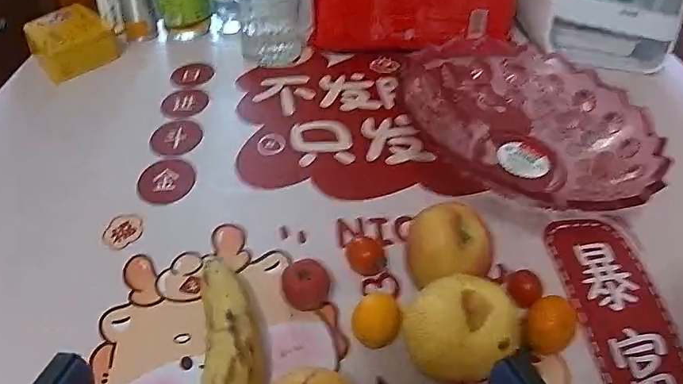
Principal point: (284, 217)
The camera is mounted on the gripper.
Query: camera frame is x forward, y left, z up. where is the small yellow citrus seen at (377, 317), in cm?
Result: (30.1, -5.9, -5.9)
Query: quick one: x, y, z of the apple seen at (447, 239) from the camera in cm? axes x forward, y left, z up.
Result: (30.4, -10.6, -1.0)
